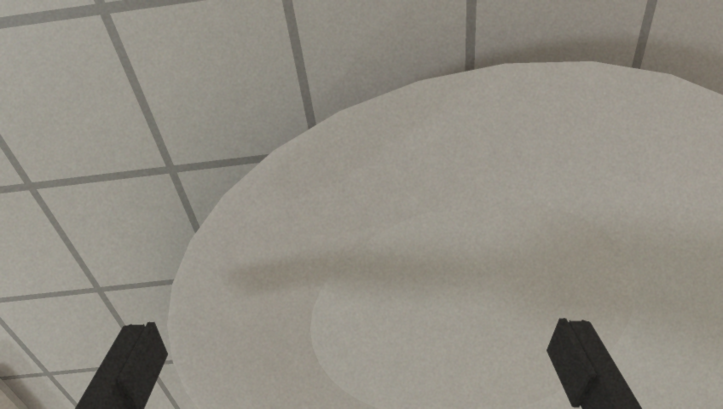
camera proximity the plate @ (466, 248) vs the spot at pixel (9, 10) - The spot at pixel (9, 10)
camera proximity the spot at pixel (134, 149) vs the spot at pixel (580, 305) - The spot at pixel (134, 149)
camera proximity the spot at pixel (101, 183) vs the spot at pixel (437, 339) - The spot at pixel (101, 183)
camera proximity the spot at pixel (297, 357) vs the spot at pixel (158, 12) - The spot at pixel (158, 12)
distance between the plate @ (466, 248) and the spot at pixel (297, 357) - 8 cm
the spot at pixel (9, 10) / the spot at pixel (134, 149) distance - 4 cm
